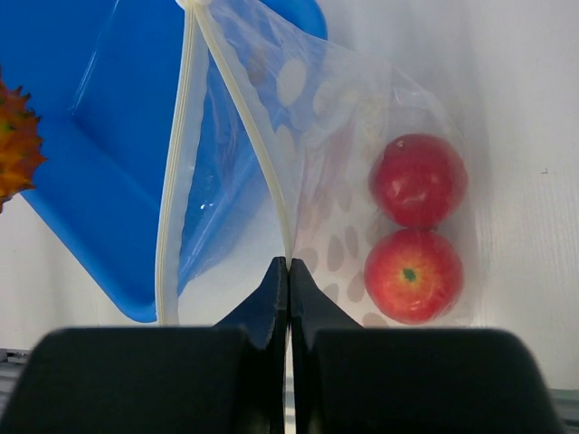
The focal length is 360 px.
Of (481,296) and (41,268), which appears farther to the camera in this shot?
(41,268)

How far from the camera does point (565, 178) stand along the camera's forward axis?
0.940ft

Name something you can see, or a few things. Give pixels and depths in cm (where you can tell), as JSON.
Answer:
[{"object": "blue tray", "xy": [100, 163], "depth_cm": 47.5}, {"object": "clear zip-top bag", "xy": [335, 117]}]

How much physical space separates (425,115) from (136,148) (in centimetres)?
35.9

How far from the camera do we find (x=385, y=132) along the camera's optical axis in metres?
0.332

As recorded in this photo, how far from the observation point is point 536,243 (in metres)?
0.298

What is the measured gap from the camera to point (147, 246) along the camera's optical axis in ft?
1.282

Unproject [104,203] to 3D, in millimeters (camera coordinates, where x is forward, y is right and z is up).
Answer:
(413, -221, 20)

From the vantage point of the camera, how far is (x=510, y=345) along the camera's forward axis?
1.33 inches

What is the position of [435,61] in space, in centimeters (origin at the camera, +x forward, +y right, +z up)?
(31.9, 12.9, 14.5)

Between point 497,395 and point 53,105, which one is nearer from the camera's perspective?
point 497,395

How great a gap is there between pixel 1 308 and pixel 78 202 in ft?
1.330

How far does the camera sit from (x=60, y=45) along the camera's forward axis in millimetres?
452

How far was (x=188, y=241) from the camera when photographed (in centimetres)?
29.4

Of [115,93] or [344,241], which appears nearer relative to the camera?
[344,241]

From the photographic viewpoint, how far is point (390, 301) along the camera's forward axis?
0.276 metres

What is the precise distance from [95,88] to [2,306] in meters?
0.437

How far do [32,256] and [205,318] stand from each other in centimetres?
35.4
